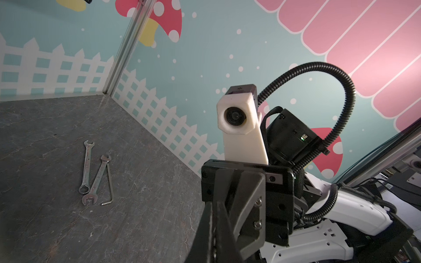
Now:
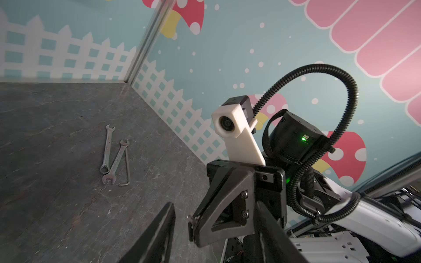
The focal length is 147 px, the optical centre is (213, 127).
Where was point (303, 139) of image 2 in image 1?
moved
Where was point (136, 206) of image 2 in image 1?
[121, 224]
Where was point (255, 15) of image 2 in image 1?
[232, 21]
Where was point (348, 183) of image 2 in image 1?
[329, 176]
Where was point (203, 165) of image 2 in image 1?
[191, 172]
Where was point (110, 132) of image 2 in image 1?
[89, 148]
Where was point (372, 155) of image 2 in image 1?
[347, 147]
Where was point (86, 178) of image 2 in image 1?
[63, 201]
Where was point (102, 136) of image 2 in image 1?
[80, 153]
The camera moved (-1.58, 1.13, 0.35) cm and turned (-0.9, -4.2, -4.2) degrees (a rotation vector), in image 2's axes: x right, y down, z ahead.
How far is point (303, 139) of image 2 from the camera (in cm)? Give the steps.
Match in image 1: it moved, so can't triangulate
Estimated depth: about 19.6 cm
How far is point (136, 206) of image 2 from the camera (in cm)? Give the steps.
Match in image 1: (121, 224)
Lens distortion: small, but non-square pixels can throw off triangulation
Estimated depth: about 37.1 cm
